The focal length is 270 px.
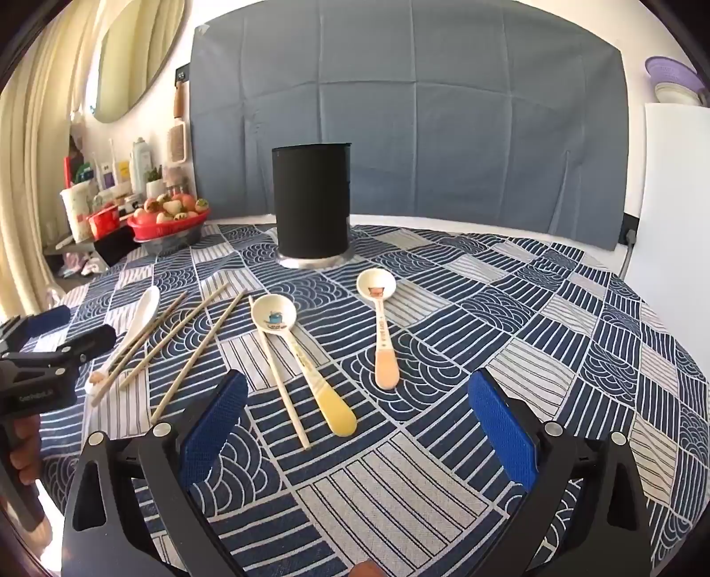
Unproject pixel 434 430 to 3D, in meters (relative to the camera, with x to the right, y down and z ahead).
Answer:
(0.050, 0.083, 0.149)

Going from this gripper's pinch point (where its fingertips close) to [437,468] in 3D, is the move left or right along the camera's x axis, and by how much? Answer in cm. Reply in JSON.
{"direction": "right", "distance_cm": 4.6}

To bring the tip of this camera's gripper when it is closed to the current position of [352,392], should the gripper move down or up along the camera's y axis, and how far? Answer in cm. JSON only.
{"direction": "down", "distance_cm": 2.9}

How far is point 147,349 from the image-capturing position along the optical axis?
7.91 inches

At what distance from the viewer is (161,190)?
58.2 cm

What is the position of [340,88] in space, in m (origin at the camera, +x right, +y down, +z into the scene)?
(-0.028, -0.442, 0.459)

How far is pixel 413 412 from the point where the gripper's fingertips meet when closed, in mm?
64

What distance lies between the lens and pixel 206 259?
396 mm

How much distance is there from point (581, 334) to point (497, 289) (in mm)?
122

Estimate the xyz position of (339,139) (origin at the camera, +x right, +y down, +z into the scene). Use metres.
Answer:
(-0.031, -0.336, 0.518)

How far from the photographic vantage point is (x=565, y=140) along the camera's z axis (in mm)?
404

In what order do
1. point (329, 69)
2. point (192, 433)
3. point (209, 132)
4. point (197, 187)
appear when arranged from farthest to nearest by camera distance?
point (197, 187), point (209, 132), point (329, 69), point (192, 433)

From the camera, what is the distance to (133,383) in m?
0.165

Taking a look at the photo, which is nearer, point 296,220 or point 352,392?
point 352,392

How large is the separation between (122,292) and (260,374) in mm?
303

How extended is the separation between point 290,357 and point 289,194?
0.696ft

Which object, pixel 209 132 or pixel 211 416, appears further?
pixel 209 132

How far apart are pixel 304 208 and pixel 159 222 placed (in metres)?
0.276

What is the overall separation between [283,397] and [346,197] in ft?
0.889

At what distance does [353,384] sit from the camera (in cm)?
18.6

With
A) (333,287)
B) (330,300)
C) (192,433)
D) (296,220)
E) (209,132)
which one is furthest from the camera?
(209,132)

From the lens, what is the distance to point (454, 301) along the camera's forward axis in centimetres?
28.5

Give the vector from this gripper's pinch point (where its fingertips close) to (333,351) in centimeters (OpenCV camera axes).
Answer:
(-1.7, 0.8, 8.7)

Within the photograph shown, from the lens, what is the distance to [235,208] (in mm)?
642

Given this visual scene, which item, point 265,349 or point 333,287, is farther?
point 333,287

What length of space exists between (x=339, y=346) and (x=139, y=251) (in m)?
0.524

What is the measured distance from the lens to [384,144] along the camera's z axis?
509 millimetres
